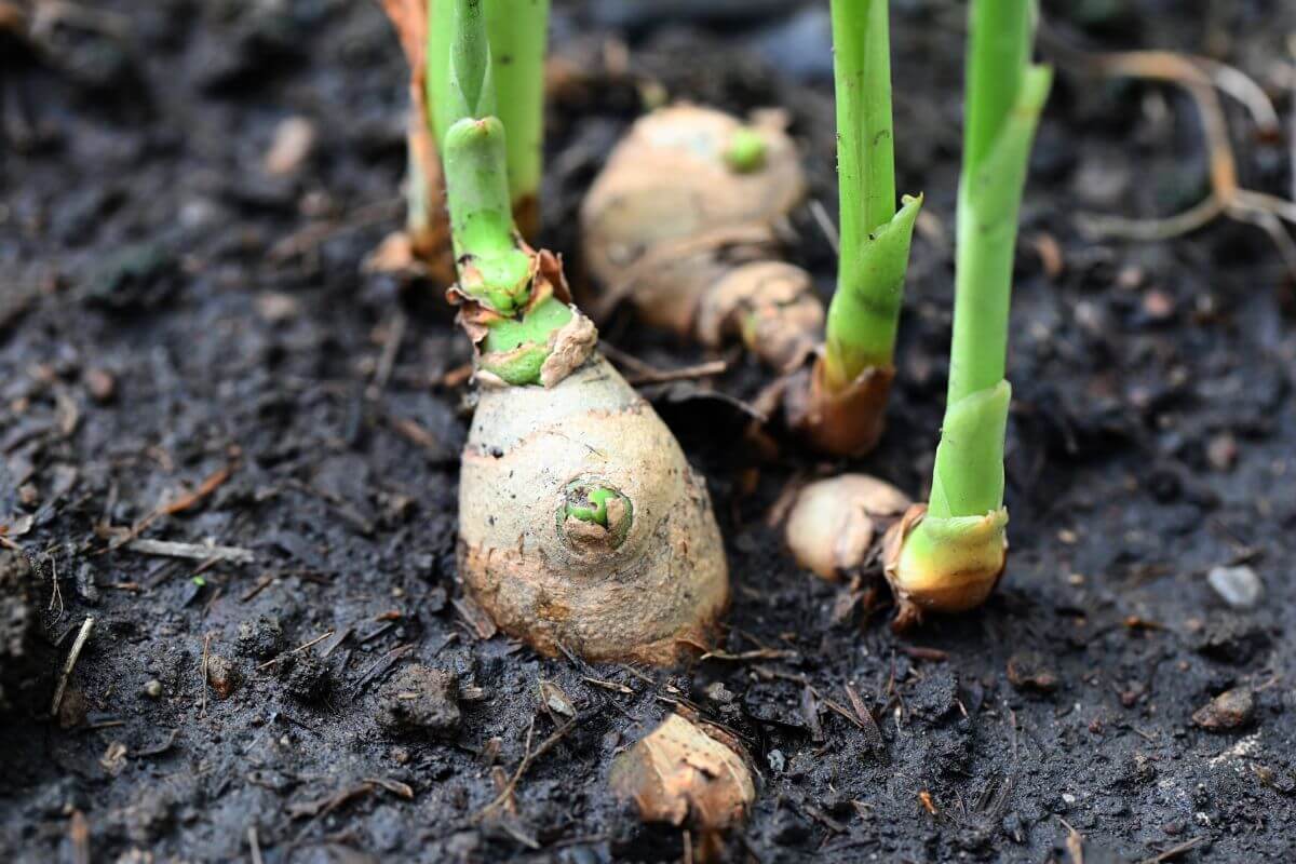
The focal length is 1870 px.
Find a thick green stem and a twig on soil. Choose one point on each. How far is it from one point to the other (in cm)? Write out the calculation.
Thick green stem: pixel (484, 215), depth ≈ 27.8 cm
Twig on soil: pixel (175, 505), depth ≈ 28.7 cm
Gap in the image plane ≈ 6.5 cm
Depth gap = 28.7 - 27.8 = 0.9 cm
Distance = sqrt(gap in the image plane^2 + depth gap^2) = sqrt(6.5^2 + 0.9^2) = 6.6 cm
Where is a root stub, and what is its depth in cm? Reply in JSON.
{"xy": [589, 524], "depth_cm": 25.8}
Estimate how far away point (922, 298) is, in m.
0.330
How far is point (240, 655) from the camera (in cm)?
26.3
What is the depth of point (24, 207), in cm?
34.8
